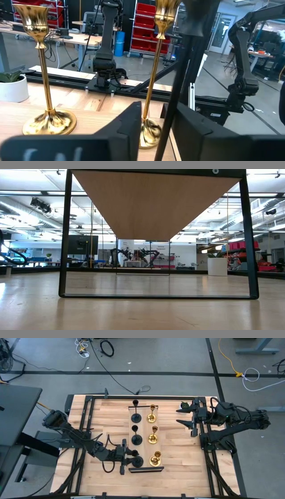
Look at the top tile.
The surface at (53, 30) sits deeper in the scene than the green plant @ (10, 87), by 1.4 m.
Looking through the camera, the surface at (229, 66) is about 4.9 m away.
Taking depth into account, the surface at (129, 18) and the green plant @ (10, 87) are 4.1 m apart.
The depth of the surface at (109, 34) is 0.6 m.
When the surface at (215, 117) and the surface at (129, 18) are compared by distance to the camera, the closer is the surface at (215, 117).
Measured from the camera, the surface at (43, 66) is 0.2 m away.
